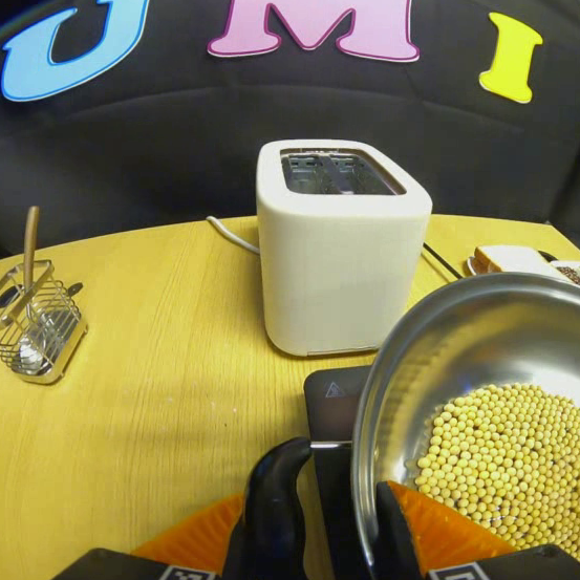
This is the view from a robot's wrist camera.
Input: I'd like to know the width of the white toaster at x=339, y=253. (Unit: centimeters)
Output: 11.7
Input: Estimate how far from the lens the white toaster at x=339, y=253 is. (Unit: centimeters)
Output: 21.6
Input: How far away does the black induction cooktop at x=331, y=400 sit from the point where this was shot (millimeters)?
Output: 216
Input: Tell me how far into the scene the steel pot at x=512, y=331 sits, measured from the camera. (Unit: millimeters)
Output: 205
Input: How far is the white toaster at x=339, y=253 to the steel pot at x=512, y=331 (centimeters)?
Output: 13.4
